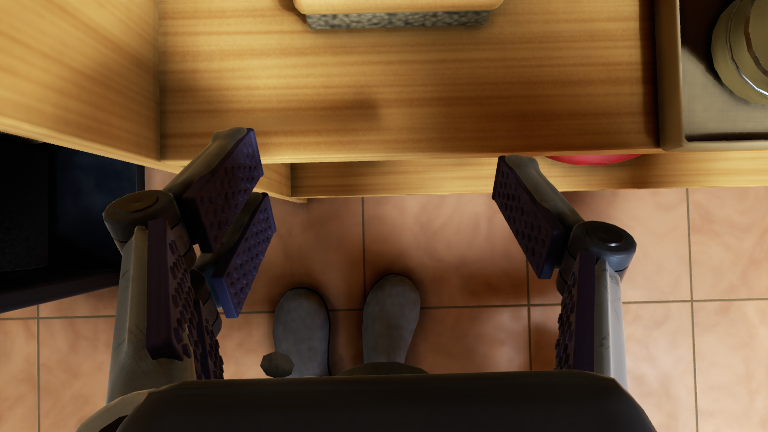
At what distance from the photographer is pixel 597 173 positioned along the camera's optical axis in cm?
56.5

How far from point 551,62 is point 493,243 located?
480 millimetres

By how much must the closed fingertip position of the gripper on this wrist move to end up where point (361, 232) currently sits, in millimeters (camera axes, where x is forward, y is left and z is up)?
(550, 40, -38)

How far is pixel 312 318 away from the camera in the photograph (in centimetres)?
63.0

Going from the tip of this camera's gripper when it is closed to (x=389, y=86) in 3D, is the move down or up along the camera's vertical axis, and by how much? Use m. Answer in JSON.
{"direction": "up", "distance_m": 0.075}

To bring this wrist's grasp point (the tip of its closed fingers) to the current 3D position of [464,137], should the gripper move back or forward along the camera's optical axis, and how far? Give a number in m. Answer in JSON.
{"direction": "forward", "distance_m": 0.102}

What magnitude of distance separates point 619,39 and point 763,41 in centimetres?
6.8

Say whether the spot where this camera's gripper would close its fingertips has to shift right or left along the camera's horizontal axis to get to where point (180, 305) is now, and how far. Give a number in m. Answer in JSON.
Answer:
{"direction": "left", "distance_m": 0.035}

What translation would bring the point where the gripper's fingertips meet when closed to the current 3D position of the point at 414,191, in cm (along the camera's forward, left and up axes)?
(43.2, -4.7, 3.0)

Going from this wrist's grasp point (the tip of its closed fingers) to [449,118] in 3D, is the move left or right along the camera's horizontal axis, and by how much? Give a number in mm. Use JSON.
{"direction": "right", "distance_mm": 43}

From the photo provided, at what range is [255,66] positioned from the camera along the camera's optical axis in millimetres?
236

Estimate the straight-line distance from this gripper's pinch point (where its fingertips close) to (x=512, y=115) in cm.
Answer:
14.3

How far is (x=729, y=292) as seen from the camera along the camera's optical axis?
2.234 feet

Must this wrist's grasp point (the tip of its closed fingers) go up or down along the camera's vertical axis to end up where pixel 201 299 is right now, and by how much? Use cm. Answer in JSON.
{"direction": "down", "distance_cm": 3.0}

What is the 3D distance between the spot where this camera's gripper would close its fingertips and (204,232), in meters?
0.06

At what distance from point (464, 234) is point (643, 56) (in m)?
0.47

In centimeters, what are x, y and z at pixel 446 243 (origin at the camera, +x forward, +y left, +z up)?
(68.2, -11.5, -5.1)

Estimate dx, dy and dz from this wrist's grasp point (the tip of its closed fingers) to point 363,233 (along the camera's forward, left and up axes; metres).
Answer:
(0.551, 0.037, -0.040)

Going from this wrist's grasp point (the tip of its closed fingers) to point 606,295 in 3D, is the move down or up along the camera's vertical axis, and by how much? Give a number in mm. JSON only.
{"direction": "down", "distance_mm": 24}

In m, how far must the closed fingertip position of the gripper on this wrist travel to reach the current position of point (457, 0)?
0.14
